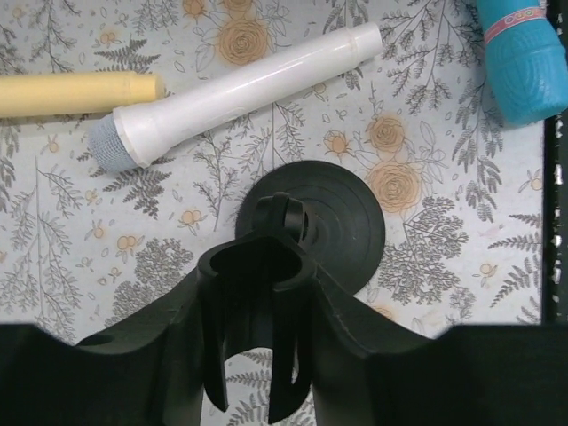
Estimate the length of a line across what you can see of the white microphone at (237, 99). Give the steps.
Physical size ≈ 23.0 cm
Opposite edges: (91, 151), (381, 48)
Size in the image = √((381 - 91)² + (151 - 48)²) = 308 px
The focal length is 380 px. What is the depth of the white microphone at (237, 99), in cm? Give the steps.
Distance from the camera = focal length · physical size / size in the image = 380 · 23.0 / 308 = 28.4 cm
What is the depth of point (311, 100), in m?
0.31
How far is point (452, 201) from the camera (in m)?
0.29
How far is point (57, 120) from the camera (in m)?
0.34
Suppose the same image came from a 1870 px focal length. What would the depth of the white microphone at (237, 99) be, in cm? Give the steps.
Distance from the camera = focal length · physical size / size in the image = 1870 · 23.0 / 308 = 139.6 cm
